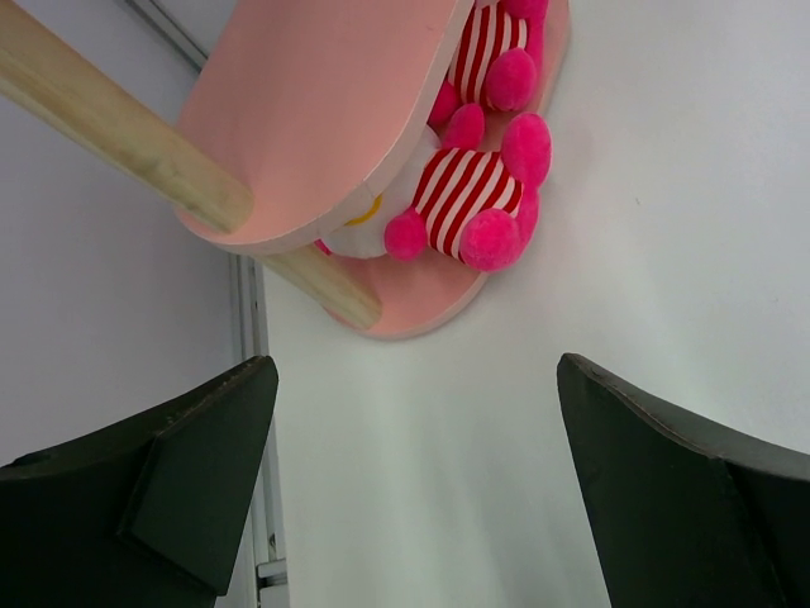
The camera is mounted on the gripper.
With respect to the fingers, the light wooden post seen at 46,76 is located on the left.
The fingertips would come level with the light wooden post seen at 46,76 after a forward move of 0.09 meters.
